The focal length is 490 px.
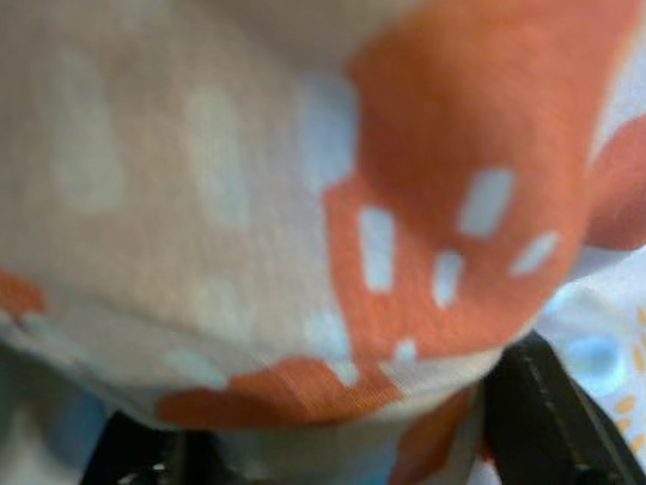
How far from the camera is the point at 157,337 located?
2.31 inches

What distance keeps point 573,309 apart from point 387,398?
0.232 feet

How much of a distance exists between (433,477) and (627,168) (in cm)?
6.2

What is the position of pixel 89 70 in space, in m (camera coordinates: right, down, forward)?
(-0.031, -0.023, 0.063)

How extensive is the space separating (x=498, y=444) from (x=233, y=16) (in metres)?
0.078

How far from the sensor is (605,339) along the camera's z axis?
11.7 cm

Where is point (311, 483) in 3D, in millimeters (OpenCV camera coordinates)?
(-2, 34, 70)

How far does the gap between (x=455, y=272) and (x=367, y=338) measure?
0.014 meters

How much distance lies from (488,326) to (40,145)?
2.49 inches

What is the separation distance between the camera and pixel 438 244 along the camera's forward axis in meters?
0.060

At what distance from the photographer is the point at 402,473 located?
0.241 ft

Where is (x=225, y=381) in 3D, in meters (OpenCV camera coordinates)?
(-0.012, 0.017, 0.061)

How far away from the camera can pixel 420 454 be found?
7.3 centimetres

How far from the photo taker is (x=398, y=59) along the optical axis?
64mm

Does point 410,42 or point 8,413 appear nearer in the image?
point 410,42

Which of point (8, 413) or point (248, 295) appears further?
point (8, 413)

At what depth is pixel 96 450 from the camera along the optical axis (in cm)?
6.6

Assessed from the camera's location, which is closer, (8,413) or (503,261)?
(503,261)

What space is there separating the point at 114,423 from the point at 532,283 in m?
0.061

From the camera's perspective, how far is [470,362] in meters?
0.066

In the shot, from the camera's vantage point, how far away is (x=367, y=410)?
64 millimetres
